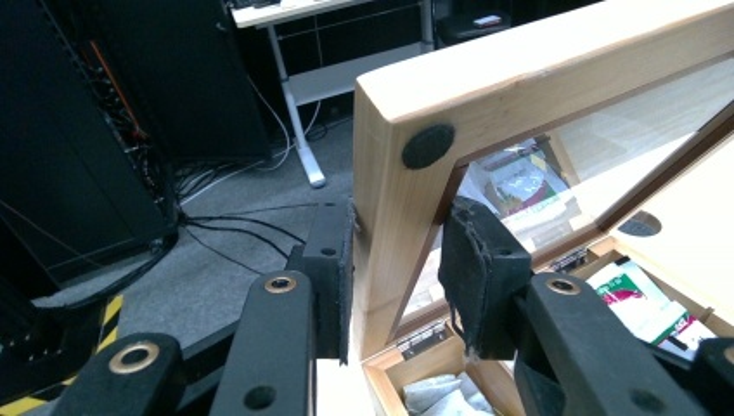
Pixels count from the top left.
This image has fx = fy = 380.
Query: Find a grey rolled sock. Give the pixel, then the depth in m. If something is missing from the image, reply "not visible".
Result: not visible
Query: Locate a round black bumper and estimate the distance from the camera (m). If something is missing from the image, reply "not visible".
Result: <428, 143>, 0.077 meters
